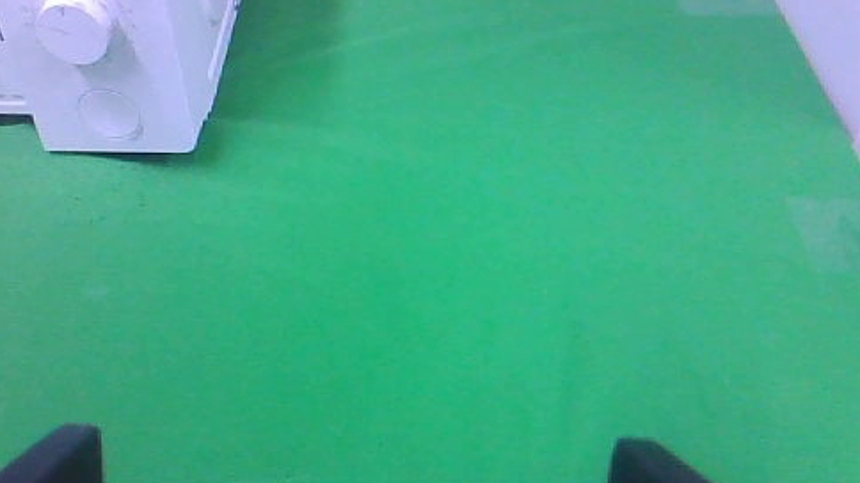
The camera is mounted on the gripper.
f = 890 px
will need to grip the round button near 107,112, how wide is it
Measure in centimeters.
3.3 cm.
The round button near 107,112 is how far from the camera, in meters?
0.506 m.
